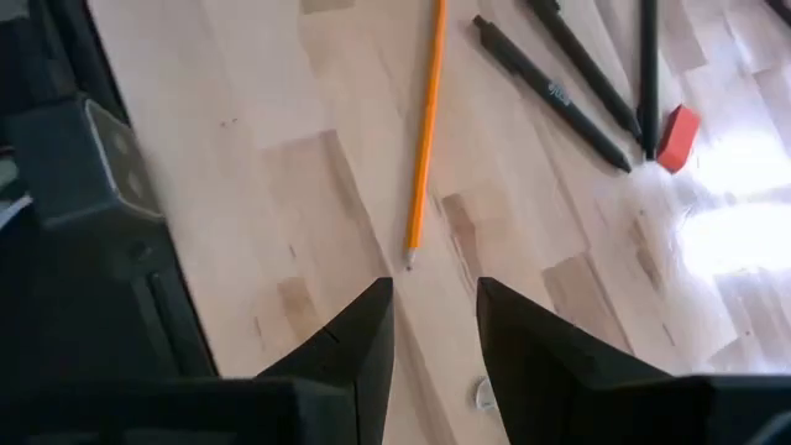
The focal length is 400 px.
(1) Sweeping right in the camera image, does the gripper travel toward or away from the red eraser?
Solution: toward
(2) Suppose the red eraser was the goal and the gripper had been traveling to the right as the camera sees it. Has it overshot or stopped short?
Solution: stopped short
